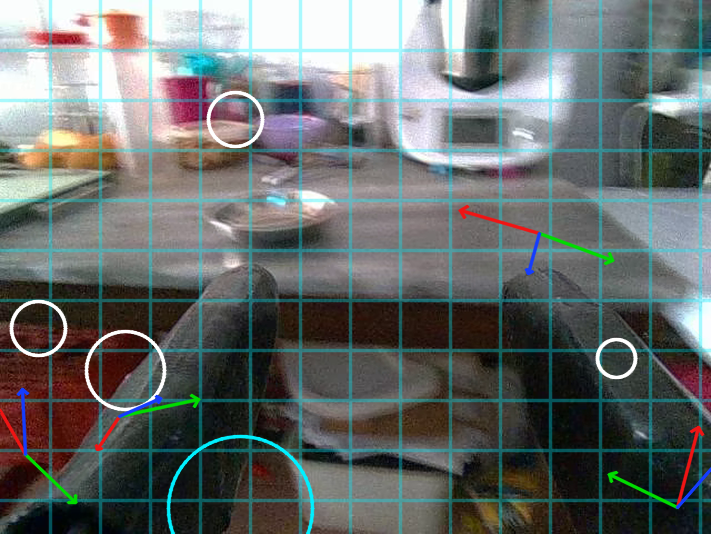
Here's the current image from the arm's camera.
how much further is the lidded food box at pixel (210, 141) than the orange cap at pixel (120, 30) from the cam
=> roughly 0.143m
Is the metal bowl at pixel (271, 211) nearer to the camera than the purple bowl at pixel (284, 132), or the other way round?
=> the metal bowl
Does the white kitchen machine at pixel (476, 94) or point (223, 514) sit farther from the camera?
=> the white kitchen machine at pixel (476, 94)
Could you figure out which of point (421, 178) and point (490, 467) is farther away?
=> point (490, 467)
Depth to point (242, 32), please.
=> roughly 0.946m
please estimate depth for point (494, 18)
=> roughly 0.693m
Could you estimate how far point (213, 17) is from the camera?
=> roughly 0.942m
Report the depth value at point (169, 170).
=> roughly 0.741m
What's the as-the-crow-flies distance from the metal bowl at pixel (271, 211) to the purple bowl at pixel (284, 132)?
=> roughly 0.334m
